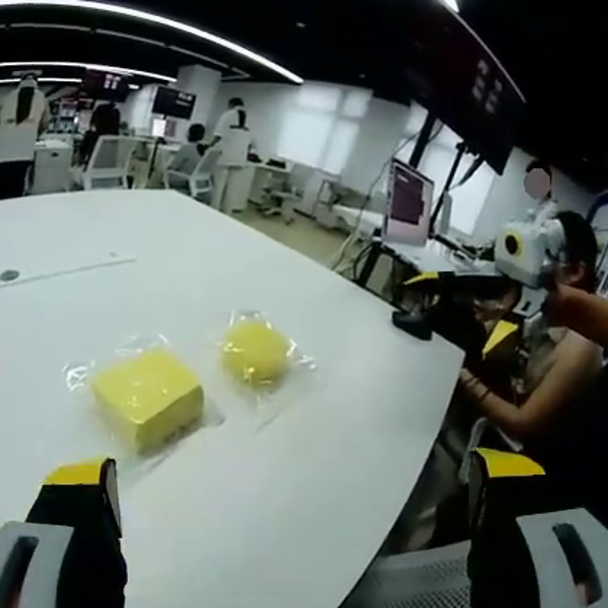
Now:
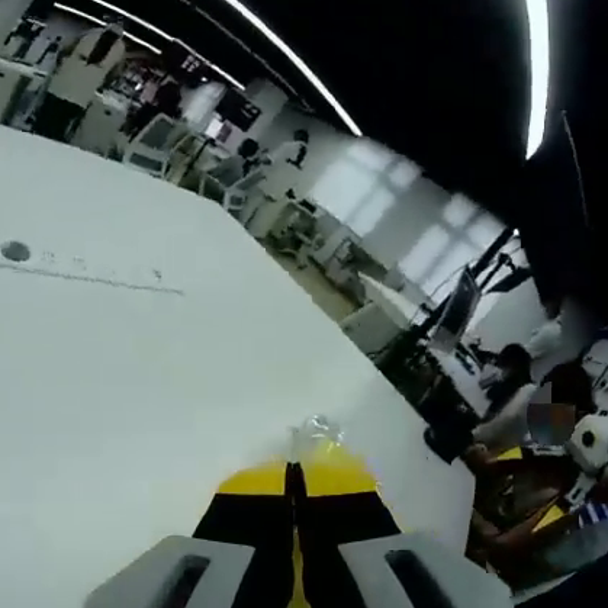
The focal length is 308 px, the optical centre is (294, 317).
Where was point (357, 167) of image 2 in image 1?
[311, 112]
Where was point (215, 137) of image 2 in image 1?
[162, 134]
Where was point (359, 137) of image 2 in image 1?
[301, 83]
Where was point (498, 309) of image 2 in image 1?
[488, 203]
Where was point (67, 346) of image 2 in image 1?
[53, 313]
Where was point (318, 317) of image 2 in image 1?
[273, 246]
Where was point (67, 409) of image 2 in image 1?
[55, 345]
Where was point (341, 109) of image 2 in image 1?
[274, 64]
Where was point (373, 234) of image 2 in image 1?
[348, 168]
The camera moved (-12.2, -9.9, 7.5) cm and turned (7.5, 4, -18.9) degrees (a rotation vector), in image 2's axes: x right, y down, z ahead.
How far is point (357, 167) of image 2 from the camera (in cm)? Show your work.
Match in image 1: (311, 112)
Lens distortion: too large to triangulate
Depth ≈ 492.4 cm
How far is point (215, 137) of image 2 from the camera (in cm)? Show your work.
Match in image 1: (162, 134)
Lens distortion: too large to triangulate
Depth ≈ 303.4 cm
